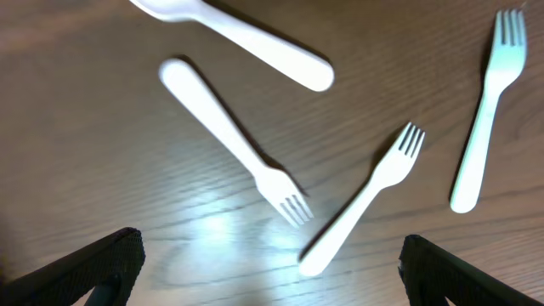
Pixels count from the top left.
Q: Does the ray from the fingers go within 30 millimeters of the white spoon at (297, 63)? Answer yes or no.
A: no
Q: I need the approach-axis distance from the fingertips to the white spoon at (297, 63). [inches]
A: Close to 5.3 inches.
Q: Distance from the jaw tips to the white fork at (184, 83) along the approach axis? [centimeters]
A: Something like 13.0 centimeters.
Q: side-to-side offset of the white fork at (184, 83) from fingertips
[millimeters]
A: 63 millimeters left to line up with the white fork at (184, 83).
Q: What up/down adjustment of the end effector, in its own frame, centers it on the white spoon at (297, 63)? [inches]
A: In gripper coordinates, the vertical correction needed to align with the white spoon at (297, 63) is 1.8 inches up.
